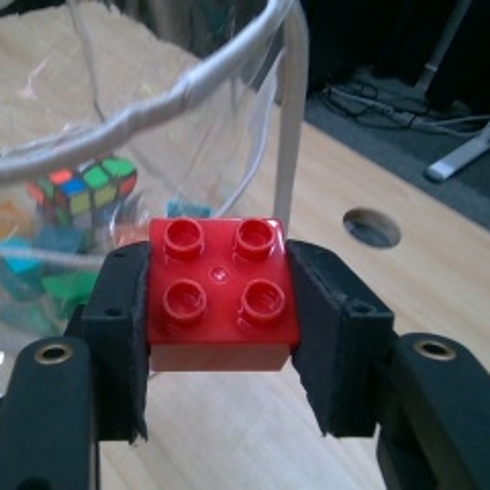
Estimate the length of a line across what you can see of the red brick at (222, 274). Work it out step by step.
Actual size ≈ 3.7 cm
Edge pixels: (222, 219), (222, 370)
Size in the image = 370 - 219 = 151 px
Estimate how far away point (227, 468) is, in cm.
23.9
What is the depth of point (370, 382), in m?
0.073
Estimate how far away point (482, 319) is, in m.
0.324
